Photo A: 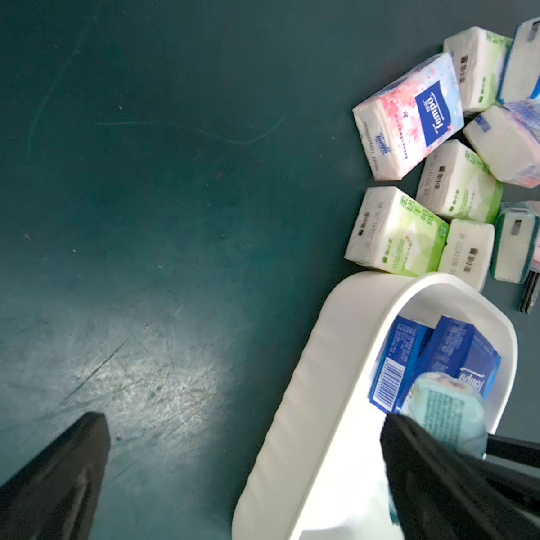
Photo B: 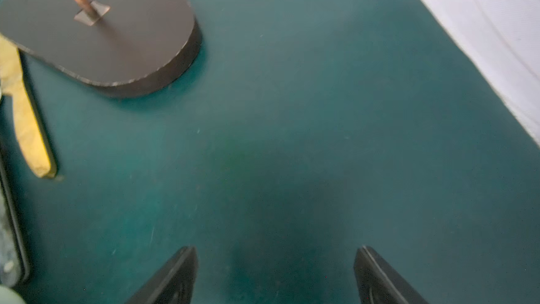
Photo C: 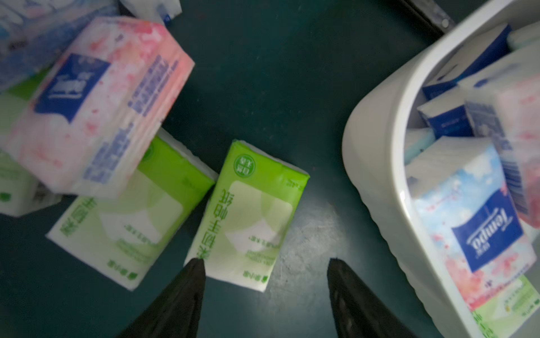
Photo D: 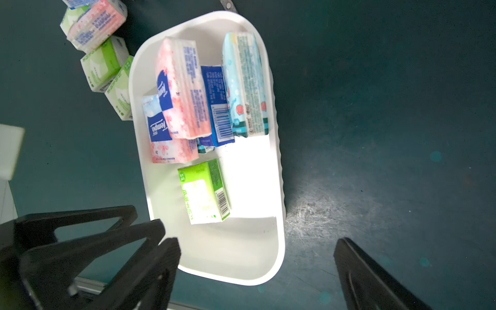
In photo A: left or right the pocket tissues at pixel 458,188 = right
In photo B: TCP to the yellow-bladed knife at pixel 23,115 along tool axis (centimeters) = 11
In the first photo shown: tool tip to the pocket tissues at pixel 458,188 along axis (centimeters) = 16
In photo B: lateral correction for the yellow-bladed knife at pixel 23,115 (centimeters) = left by 22
